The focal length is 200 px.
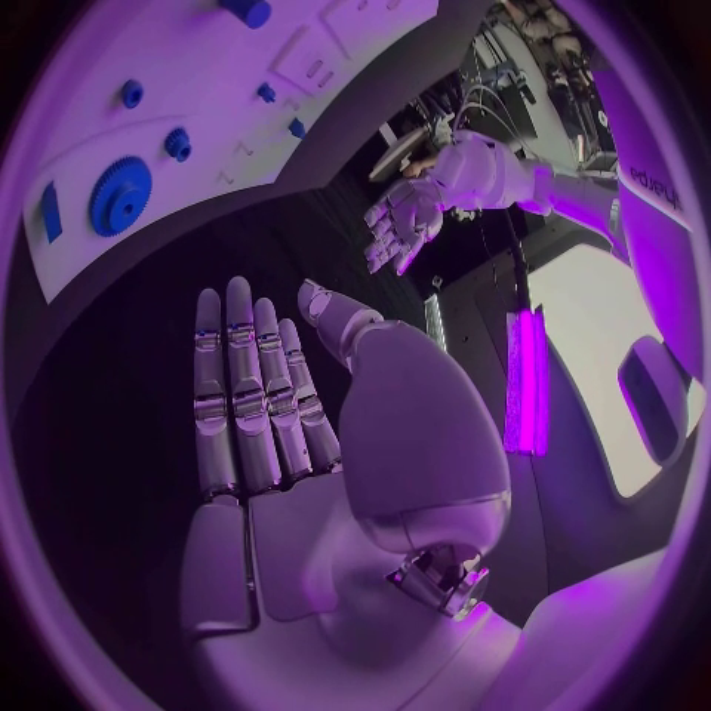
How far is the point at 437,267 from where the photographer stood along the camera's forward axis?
2.572m

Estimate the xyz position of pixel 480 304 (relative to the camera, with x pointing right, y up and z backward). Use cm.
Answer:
(148.0, 46.3, -195.1)

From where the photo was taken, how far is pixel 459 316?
210.9 centimetres

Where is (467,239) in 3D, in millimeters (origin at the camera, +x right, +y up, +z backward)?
(1578, 1252, -2243)

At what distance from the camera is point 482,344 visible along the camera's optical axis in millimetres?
1669

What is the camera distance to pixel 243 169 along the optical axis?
0.718ft

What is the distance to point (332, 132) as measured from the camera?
13.26 inches

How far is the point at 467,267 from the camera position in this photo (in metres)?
2.422

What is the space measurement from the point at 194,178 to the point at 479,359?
200.7 cm

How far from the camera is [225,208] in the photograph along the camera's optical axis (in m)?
0.269

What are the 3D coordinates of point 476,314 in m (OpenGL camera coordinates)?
(1.392, 0.359, -1.928)

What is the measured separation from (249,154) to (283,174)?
166 millimetres

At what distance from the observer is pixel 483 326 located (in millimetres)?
1769

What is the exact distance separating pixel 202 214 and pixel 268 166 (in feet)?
0.426

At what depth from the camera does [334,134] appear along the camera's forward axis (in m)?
0.346
